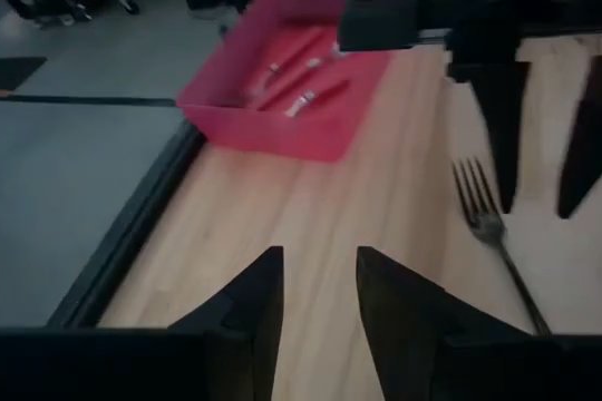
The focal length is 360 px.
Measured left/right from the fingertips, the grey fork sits 5 inches right.
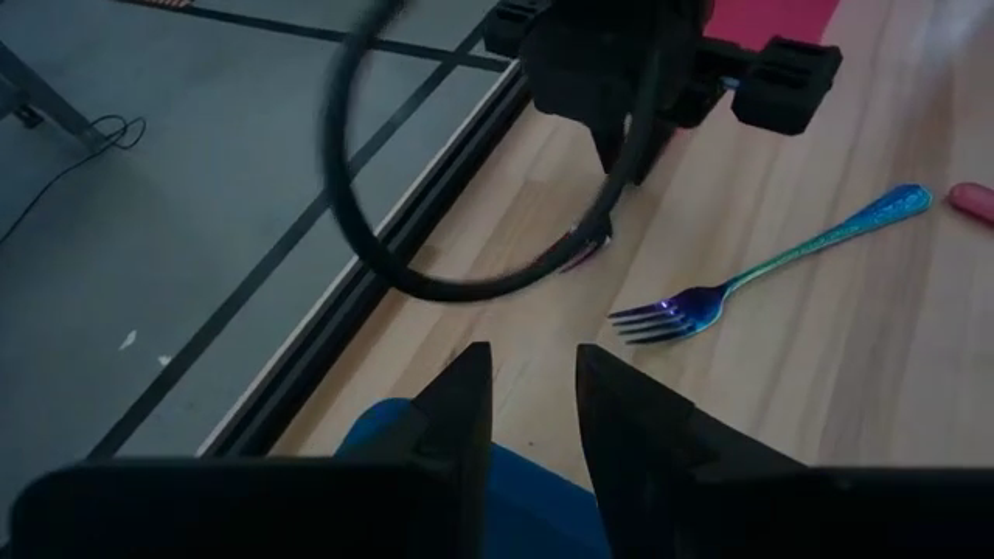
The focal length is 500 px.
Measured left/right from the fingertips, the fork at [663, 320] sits 3 inches right.
